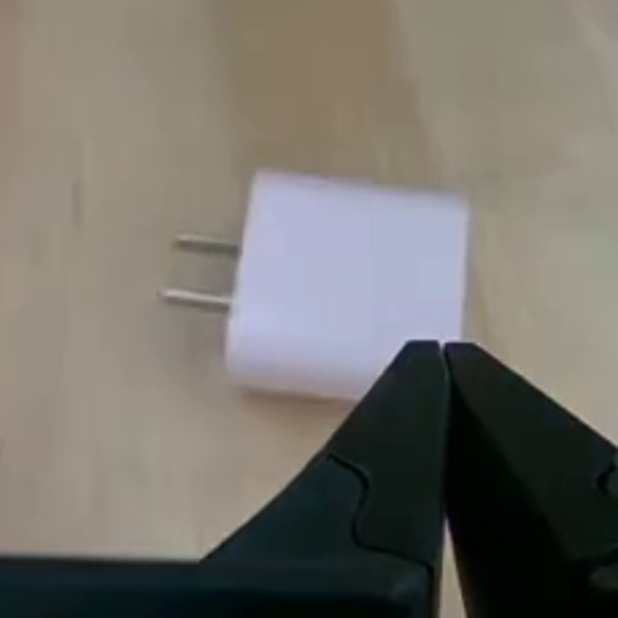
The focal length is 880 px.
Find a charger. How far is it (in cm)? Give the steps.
Location: (349, 276)
Edges: (303, 394), (329, 180)
Size in the image = sqrt((329 - 303)^2 + (394 - 180)^2) = 216 px
Physical size ≈ 4.2 cm
Distance from the camera = focal length * physical size / size in the image = 880 * 4.2 / 216 = 17.1 cm
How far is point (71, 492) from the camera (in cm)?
16.8
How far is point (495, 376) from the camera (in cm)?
9.4
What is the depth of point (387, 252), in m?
0.166
